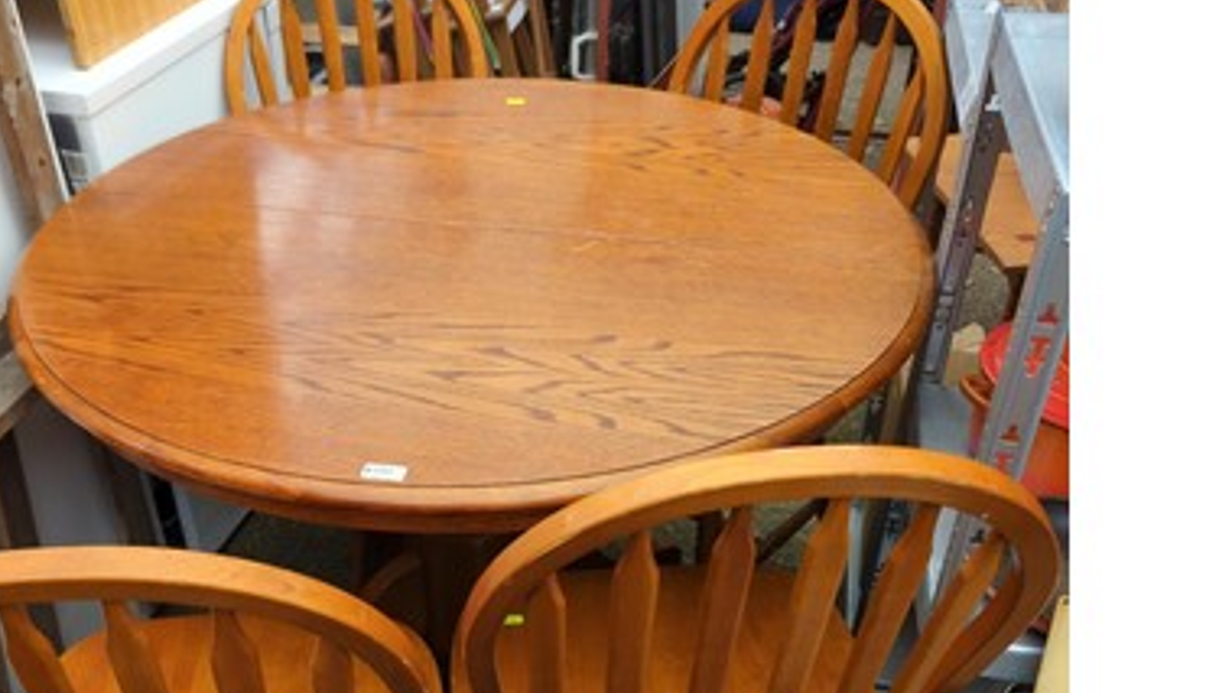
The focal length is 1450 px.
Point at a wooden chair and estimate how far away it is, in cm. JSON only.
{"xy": [723, 688], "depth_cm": 115.6}
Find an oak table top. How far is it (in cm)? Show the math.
Pixel: (466, 300)
Edges: (11, 326), (928, 268)
Span in the image = sqrt((928 - 11)^2 + (326 - 268)^2) = 919 px
Physical span ≈ 93.0 cm
Distance from the camera = focal length * physical span / span in the image = 1450 * 93.0 / 919 = 146.7 cm
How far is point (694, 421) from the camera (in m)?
1.290
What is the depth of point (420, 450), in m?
1.275
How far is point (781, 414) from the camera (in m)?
1.294
